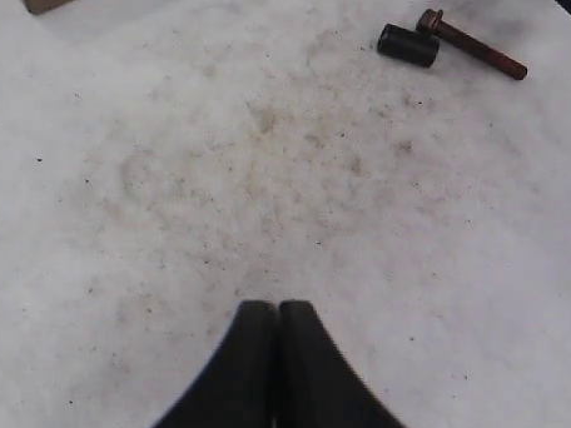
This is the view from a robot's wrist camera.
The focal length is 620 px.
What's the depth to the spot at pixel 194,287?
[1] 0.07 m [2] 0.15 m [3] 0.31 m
3
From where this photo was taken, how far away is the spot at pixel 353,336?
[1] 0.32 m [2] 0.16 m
1
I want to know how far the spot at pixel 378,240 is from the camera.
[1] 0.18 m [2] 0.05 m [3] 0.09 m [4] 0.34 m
4
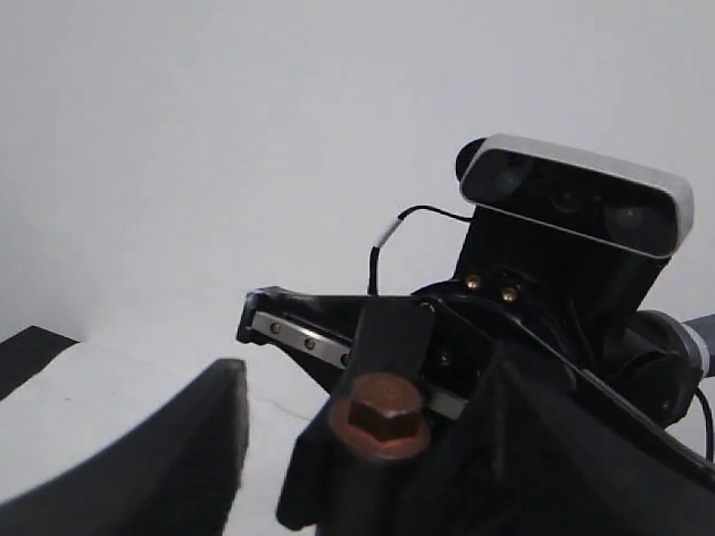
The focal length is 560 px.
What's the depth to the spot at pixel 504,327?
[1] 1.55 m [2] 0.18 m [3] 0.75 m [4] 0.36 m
2
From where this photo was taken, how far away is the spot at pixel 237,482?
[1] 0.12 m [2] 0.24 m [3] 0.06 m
1
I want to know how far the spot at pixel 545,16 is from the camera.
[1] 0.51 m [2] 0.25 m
1
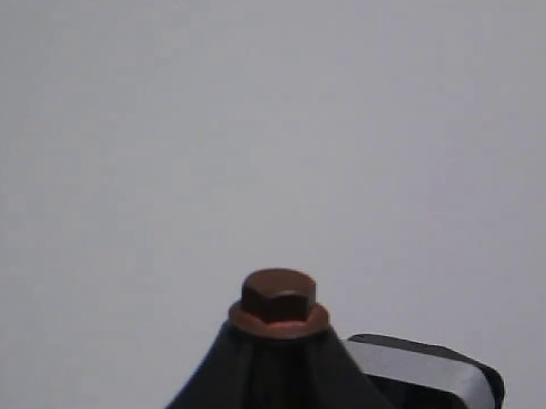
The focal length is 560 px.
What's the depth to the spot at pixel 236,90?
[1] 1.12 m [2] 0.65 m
2
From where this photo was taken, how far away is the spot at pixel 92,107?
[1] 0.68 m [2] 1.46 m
1
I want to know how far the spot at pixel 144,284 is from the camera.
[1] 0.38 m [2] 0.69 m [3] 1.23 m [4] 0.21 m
2
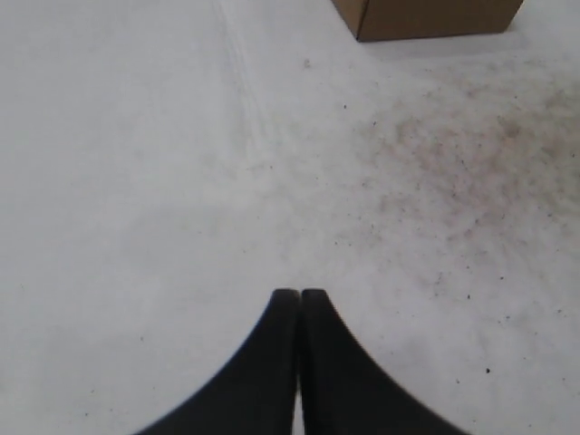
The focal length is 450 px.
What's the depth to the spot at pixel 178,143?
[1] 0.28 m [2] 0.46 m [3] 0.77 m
1
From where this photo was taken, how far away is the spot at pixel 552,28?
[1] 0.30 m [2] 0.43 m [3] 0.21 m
2
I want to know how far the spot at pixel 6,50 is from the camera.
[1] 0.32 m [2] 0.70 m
1
